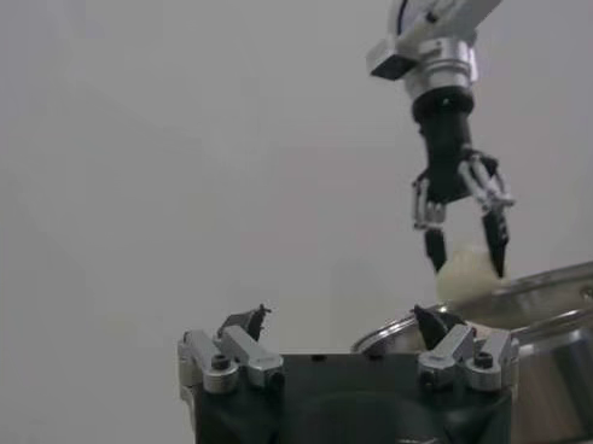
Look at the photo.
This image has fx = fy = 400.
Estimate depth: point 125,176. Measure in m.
Around 0.651 m.
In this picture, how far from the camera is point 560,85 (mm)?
Around 798 mm.
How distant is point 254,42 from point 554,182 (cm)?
Around 63.8 cm.
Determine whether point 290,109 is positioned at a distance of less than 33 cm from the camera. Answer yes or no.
No.
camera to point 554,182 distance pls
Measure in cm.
Around 75.5 cm.
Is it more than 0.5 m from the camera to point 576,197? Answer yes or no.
Yes.
